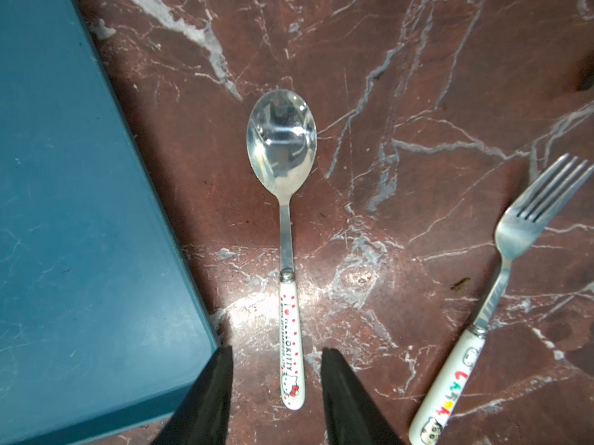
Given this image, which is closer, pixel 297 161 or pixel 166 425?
pixel 166 425

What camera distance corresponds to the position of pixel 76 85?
0.408ft

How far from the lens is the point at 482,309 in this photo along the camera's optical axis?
0.16 m

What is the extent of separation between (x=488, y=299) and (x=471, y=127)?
0.09m

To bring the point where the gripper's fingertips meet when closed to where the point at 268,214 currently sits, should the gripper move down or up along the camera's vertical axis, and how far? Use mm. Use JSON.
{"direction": "up", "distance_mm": 54}

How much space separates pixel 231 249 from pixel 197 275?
0.03 metres

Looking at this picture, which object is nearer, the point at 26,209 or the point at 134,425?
the point at 26,209

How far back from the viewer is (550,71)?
0.14 metres

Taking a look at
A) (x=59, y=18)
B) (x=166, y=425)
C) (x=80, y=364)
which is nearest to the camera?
(x=166, y=425)

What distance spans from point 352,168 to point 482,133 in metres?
0.07

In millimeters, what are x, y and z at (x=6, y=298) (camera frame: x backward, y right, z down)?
(-143, -185, 45)

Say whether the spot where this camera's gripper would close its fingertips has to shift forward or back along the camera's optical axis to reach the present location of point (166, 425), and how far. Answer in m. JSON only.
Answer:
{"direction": "back", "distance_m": 0.037}

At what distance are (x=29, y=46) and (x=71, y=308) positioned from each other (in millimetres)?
141

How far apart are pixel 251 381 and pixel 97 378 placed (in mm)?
104

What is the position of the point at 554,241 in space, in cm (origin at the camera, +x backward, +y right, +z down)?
(-15.8, 14.7, 1.0)

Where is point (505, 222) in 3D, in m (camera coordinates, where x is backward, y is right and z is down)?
(-0.153, 0.117, 0.000)

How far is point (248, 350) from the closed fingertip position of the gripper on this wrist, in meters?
0.08

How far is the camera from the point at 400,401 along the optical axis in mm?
177

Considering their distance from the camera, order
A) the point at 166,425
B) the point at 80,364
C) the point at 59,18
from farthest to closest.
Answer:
the point at 80,364 → the point at 59,18 → the point at 166,425

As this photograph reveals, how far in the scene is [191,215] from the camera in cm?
14.6

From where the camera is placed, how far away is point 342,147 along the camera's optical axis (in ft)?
0.47

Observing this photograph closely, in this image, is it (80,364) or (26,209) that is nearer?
(26,209)

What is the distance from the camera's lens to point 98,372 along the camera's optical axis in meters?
0.16

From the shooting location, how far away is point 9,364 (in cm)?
15.3

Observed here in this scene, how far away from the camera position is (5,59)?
0.12 meters

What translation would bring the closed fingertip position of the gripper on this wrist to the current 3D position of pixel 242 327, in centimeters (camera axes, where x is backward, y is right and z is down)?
(-6.6, -2.8, 1.4)
